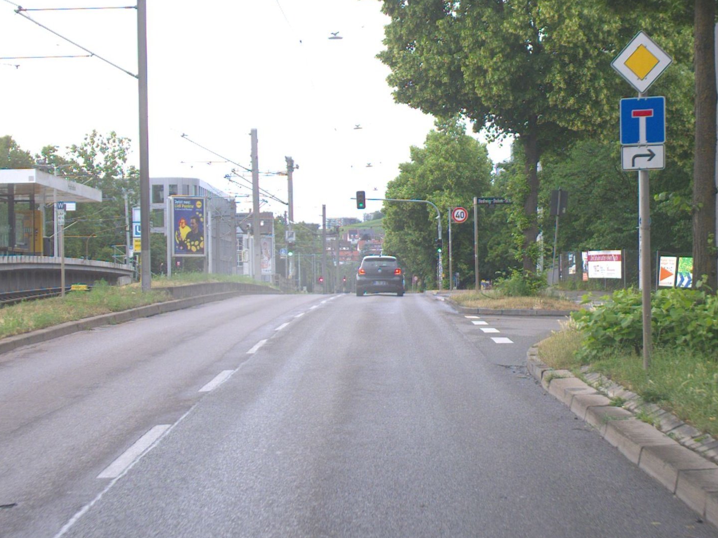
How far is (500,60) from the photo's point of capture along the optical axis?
37053 millimetres

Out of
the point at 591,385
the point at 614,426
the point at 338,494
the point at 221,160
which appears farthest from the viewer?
the point at 221,160

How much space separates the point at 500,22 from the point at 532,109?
223cm

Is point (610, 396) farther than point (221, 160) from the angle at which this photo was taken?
No

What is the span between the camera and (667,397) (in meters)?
13.2

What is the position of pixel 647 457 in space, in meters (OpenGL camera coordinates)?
(1.90, -1.23, -11.32)

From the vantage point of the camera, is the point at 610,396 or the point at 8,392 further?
the point at 8,392

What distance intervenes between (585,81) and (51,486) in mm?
27983

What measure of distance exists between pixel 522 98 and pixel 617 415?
24073 millimetres

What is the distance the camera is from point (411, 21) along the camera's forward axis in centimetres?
3959

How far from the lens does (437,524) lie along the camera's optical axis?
9.00 metres

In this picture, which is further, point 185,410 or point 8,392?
point 8,392

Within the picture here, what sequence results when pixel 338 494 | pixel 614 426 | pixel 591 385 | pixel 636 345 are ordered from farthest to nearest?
1. pixel 636 345
2. pixel 591 385
3. pixel 614 426
4. pixel 338 494

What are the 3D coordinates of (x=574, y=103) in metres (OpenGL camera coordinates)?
(4.63, 3.53, -36.80)

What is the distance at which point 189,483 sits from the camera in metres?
10.3

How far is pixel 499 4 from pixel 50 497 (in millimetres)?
29364

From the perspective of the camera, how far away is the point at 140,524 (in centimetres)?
882

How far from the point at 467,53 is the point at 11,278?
16522mm

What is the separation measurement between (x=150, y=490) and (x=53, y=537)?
1.59 meters

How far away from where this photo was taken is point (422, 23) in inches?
1522

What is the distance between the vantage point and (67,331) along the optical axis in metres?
26.2

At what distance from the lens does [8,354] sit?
22114mm

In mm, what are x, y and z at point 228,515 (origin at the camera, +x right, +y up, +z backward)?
(-701, -1313, -9217)
